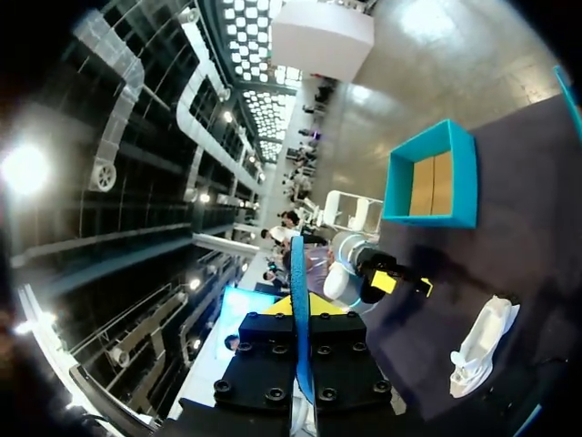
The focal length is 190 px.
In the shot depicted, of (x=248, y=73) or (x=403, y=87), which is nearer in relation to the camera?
(x=403, y=87)

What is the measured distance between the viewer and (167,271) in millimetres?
4957

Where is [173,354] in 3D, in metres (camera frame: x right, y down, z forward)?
(-4.872, 4.875, 4.615)

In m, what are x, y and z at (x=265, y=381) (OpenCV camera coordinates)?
(-0.014, 0.057, 0.051)

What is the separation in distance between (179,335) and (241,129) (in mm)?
8793

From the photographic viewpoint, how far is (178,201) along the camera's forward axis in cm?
552.9

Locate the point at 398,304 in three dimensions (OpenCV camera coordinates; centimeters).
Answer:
(39.6, 33.7, 68.0)

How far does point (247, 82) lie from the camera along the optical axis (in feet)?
20.711

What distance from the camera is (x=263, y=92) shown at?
6656 millimetres

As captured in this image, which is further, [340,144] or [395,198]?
[340,144]

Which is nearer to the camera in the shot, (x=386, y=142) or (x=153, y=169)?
(x=386, y=142)

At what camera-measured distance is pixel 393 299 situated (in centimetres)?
72.7

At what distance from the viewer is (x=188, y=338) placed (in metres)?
5.497

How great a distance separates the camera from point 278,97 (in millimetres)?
6900

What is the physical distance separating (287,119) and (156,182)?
5.869 meters

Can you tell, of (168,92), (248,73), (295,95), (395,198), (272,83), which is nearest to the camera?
(395,198)

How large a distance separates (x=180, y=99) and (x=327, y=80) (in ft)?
18.784

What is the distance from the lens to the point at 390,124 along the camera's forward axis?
2.469 m

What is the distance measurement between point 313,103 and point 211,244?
7142 mm

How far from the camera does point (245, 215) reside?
824.6 cm

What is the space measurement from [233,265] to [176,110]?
20.159 feet

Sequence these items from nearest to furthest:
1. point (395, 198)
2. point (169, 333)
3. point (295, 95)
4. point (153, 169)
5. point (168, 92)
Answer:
point (395, 198), point (168, 92), point (153, 169), point (169, 333), point (295, 95)

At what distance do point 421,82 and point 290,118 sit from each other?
670.2 cm
